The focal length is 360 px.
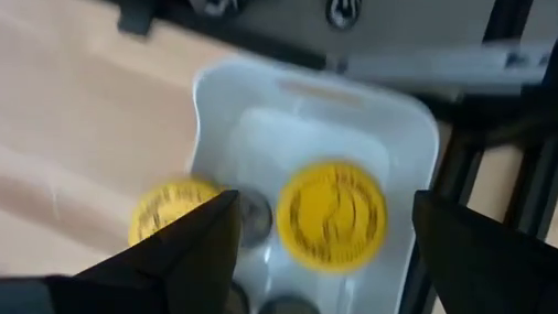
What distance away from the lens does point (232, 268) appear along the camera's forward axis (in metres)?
0.095

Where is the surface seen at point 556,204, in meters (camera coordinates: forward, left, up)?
(0.234, -0.189, -0.032)

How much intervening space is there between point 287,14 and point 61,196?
0.968 m

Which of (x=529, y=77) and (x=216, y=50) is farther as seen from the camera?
(x=216, y=50)

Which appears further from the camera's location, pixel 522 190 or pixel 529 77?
pixel 522 190

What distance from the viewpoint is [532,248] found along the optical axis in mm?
66

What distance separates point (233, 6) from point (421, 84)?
3.237 feet

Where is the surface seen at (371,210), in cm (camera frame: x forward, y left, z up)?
(15.4, -4.0, -2.3)

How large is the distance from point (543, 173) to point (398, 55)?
0.431 feet

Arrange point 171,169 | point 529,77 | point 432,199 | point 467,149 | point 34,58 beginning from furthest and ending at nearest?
point 34,58, point 171,169, point 467,149, point 529,77, point 432,199

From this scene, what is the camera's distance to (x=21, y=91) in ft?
0.984

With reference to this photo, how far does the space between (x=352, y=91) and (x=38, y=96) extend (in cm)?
25.9

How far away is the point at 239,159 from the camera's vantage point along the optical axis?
0.272 metres

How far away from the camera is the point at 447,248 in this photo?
8.6 centimetres

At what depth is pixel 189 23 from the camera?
11.51 inches

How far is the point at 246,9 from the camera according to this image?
111.7 centimetres

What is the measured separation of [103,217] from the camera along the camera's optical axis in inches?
11.05

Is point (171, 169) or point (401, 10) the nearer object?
point (171, 169)

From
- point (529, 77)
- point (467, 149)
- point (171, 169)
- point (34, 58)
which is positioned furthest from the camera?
point (34, 58)

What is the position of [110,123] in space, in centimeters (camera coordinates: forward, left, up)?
(28.9, 13.4, 2.7)

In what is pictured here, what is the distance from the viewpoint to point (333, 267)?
0.151 meters

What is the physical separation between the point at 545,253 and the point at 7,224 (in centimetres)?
34.6

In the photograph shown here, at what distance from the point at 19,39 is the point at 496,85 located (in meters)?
0.362
